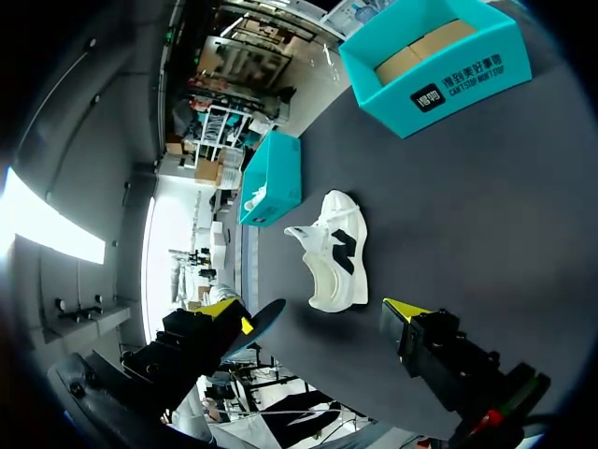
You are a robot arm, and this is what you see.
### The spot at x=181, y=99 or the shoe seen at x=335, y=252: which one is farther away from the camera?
The spot at x=181, y=99

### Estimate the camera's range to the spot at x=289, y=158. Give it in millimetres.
Approximately 713 millimetres

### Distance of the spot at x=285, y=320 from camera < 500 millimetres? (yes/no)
No

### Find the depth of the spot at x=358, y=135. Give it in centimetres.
Approximately 48.6 centimetres

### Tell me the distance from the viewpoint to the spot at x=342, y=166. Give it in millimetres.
Approximately 531 millimetres

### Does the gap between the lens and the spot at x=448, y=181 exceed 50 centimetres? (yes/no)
No

